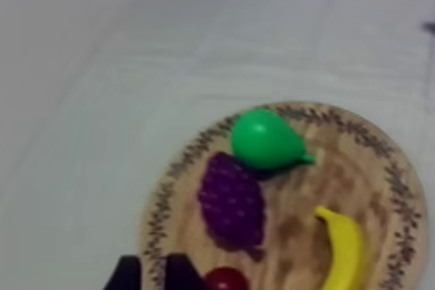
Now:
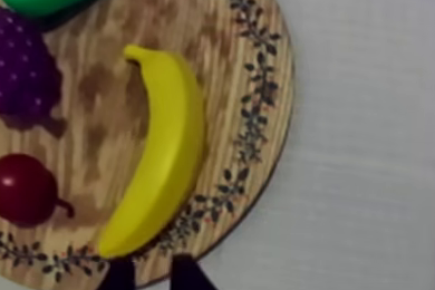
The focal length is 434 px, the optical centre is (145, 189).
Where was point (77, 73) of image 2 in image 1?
[278, 218]
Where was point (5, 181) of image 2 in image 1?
[220, 285]
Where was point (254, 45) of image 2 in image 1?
[403, 219]
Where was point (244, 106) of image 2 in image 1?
[390, 261]
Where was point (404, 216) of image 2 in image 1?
out of view
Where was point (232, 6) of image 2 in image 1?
[392, 189]
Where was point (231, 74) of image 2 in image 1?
[385, 237]
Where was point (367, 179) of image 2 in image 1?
out of view
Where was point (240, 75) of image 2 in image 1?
[390, 239]
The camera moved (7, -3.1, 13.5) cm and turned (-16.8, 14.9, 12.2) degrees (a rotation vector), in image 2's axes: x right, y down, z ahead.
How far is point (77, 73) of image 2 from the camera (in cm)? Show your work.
Same point in image 1: (278, 218)
Lens distortion: too large to triangulate
Estimated depth: about 35.0 cm
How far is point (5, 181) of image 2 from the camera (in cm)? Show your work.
Same point in image 1: (220, 285)
Lens distortion: too large to triangulate
Estimated depth: about 29.5 cm
